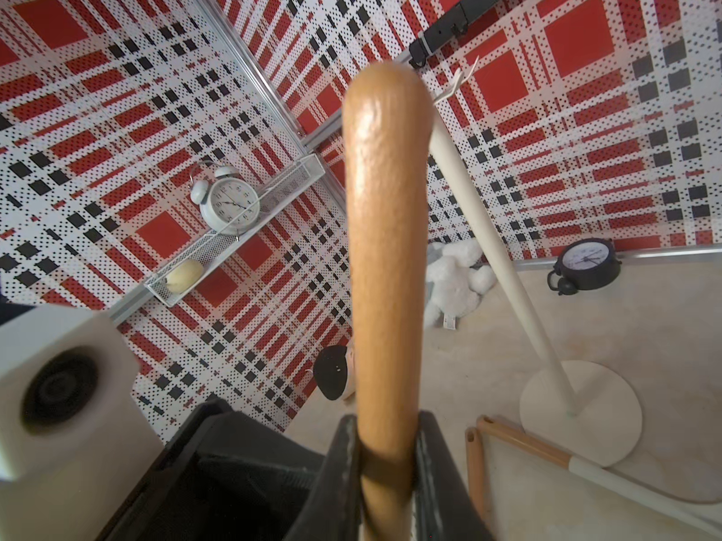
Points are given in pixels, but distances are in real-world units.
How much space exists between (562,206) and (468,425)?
0.420 m

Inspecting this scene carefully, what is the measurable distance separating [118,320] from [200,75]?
535mm

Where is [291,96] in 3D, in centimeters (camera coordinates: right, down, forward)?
(-17.3, -41.5, 78.5)

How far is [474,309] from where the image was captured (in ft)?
2.099

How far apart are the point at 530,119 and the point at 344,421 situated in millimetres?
571

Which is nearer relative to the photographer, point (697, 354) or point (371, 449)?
point (371, 449)

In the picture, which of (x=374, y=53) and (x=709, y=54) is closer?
(x=709, y=54)

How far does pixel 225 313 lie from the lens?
0.741 meters

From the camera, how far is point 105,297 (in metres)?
0.625

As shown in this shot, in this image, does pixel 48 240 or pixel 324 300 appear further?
pixel 324 300

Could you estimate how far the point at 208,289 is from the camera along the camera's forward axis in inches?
28.47

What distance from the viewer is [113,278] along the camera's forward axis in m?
0.633

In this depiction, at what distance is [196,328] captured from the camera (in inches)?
27.83

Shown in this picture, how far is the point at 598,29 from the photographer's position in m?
0.367

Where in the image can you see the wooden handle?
(387, 235)

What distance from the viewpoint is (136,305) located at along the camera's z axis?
24.83 inches

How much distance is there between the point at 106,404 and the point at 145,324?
0.669m

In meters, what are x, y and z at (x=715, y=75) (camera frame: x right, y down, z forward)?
(0.433, -0.222, 0.332)
